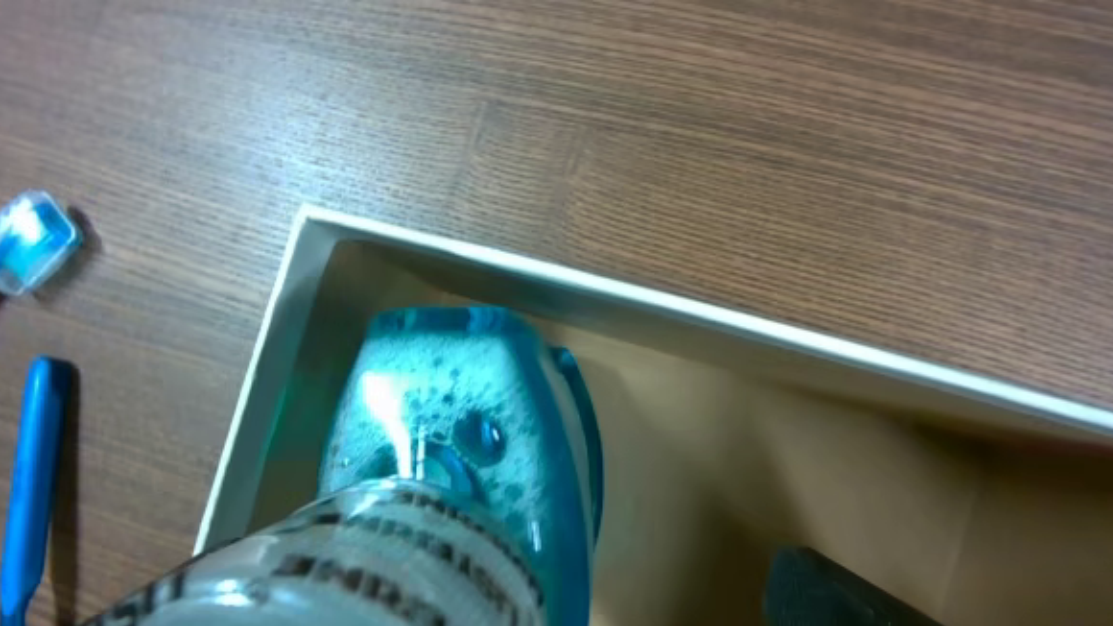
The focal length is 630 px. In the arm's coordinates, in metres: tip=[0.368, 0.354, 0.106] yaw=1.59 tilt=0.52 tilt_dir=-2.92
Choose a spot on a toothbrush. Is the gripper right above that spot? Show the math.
Toothbrush: at (25, 240)
Spot straight below the gripper: (565, 475)
Error right in the picture ≈ -0.198 m
Error up in the picture ≈ 0.083 m
Picture right, in the arm's axes = (cos(yaw), sin(yaw)) = (cos(1.59), sin(1.59)) = (-0.019, 1.000)
Picture up, in the arm's axes = (-sin(yaw), cos(yaw)) = (-1.000, -0.019)
Move = error right × picture right + error up × picture up = -0.198 × (-0.019, 1.000) + 0.083 × (-1.000, -0.019) = (-0.079, -0.200) m
Target = tip + move = (0.368, 0.354) + (-0.079, -0.200) = (0.289, 0.154) m
Distance to move = √((-0.079)² + (-0.200)²) = 0.215 m
Lined up (within 0.02 m)? 0.215 ≥ 0.02, so no
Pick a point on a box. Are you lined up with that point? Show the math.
Box: at (797, 438)
Spot straight below the gripper: (565, 475)
Error right in the picture ≈ 0.075 m
Error up in the picture ≈ 0.014 m
Picture right, in the arm's axes = (cos(yaw), sin(yaw)) = (cos(1.59), sin(1.59)) = (-0.019, 1.000)
Picture up, in the arm's axes = (-sin(yaw), cos(yaw)) = (-1.000, -0.019)
Move = error right × picture right + error up × picture up = 0.075 × (-0.019, 1.000) + 0.014 × (-1.000, -0.019) = (-0.015, 0.075) m
Target = tip + move = (0.368, 0.354) + (-0.015, 0.075) = (0.353, 0.429) m
Distance to move = √((-0.015)² + 0.075²) = 0.076 m
Lined up (within 0.02 m)? 0.076 ≥ 0.02, so no
